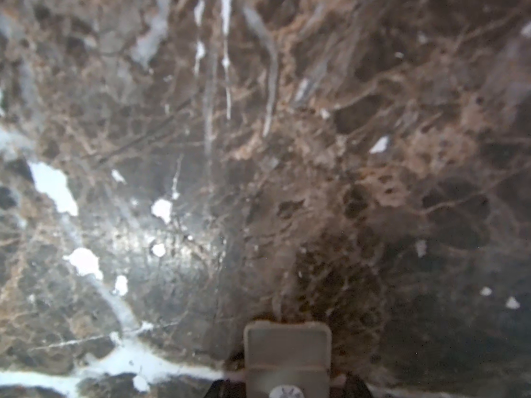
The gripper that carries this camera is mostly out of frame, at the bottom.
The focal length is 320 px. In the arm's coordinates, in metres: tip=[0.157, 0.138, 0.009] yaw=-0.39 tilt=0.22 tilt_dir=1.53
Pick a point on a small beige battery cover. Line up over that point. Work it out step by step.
Small beige battery cover: at (289, 350)
Where the gripper would land: (280, 396)
Offset right in the image ≈ 0.003 m
Offset up in the image ≈ 0.016 m
Image right, in the arm's axes = (cos(yaw), sin(yaw)) = (cos(-0.39), sin(-0.39)) = (0.925, -0.380)
Image up, in the arm's axes = (-sin(yaw), cos(yaw)) = (0.380, 0.925)
Move = offset right × image right + offset up × image up = 0.003 × (0.925, -0.380) + 0.016 × (0.380, 0.925) = (0.009, 0.014) m
Goal = tip + move = (0.157, 0.138) + (0.009, 0.014) = (0.166, 0.152) m
Distance to move = √(0.009² + 0.014²) = 0.017 m
Lined up before the move (within 0.02 m)? 0.017 < 0.02, so yes
